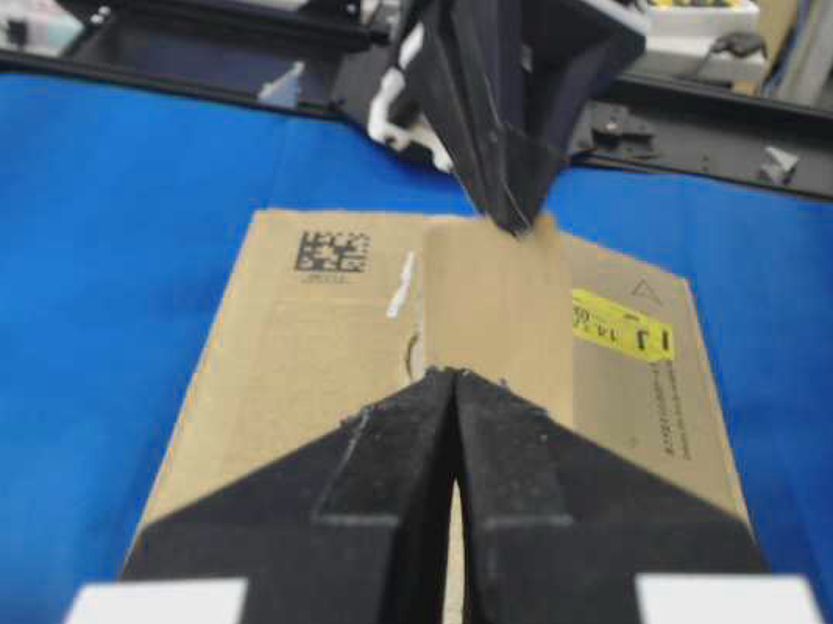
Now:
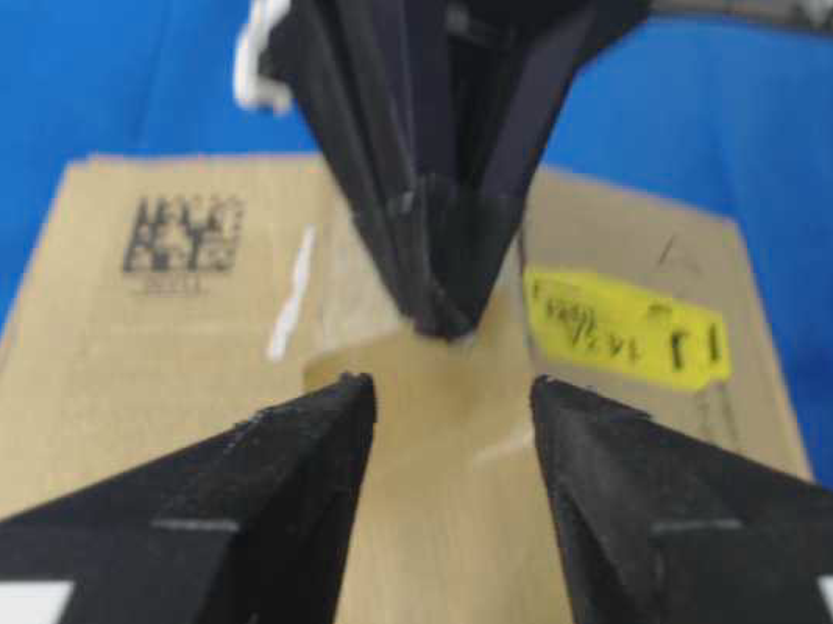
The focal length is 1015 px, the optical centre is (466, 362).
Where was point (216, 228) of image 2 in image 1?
[352, 249]
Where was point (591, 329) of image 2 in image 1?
[586, 321]
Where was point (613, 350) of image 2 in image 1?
[600, 333]
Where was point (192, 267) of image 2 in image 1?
[338, 269]
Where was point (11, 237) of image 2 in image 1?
[174, 283]
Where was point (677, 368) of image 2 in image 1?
[640, 348]
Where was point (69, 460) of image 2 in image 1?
[270, 360]
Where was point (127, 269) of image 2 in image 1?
[297, 268]
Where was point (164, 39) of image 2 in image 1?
[280, 163]
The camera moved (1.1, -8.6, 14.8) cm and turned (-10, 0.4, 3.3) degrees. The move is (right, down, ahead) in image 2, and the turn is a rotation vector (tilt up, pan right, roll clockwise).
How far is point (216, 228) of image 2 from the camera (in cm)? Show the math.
Same point in image 1: (352, 249)
Lens distortion: small
Without the rotation = (352, 249) rotated by (10, -0.4, -3.3) degrees = (329, 71)
Parallax in y = 71 − 228 = -157 px
Pixels from centre = 71 − 362 = -291 px
Depth = (focal length × move down − pixels from centre × move ahead) ÷ parallax = (1015 × (-8.6) − (-291) × 14.8) ÷ (-157) = (-8729 − (-4306.8)) ÷ (-157) = -4422.2 ÷ (-157) = 28.2 cm
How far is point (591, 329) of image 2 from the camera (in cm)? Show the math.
Same point in image 1: (586, 321)
Lens distortion: small
Without the rotation = (586, 321) rotated by (10, -0.4, -3.3) degrees = (574, 134)
Parallax in y = 134 − 329 = -195 px
Pixels from centre = 134 − 362 = -228 px
Depth = (focal length × move down − pixels from centre × move ahead) ÷ parallax = (1015 × (-8.6) − (-228) × 14.8) ÷ (-195) = (-8729 − (-3374.4)) ÷ (-195) = -5354.6 ÷ (-195) = 27.5 cm
